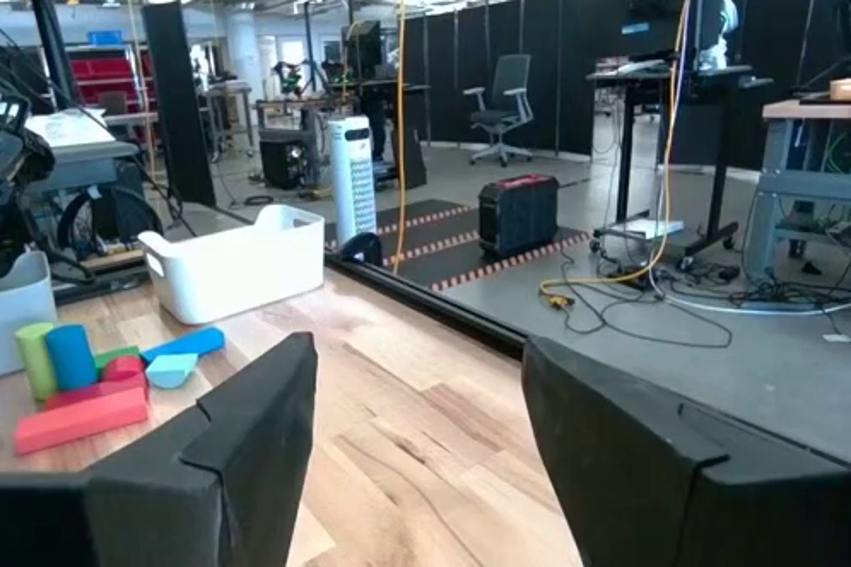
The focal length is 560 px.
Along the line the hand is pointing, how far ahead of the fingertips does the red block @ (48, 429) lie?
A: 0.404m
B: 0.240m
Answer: B
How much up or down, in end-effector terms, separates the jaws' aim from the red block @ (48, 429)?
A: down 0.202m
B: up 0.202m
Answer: A
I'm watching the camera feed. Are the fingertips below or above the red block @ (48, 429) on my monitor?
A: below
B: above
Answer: B
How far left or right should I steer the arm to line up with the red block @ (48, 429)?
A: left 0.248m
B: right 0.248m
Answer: A
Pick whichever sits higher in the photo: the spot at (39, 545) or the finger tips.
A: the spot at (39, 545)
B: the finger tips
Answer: B
